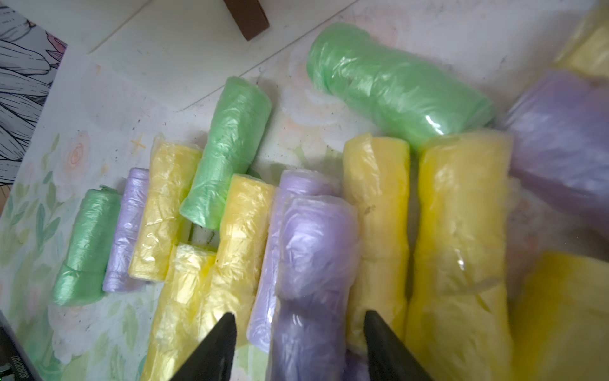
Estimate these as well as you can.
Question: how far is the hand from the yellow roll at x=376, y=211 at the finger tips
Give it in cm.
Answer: 6.0 centimeters

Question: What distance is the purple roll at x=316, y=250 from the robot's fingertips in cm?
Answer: 3.1 centimeters

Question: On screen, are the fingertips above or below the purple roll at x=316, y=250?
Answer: below

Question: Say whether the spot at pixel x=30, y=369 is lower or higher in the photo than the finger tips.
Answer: lower

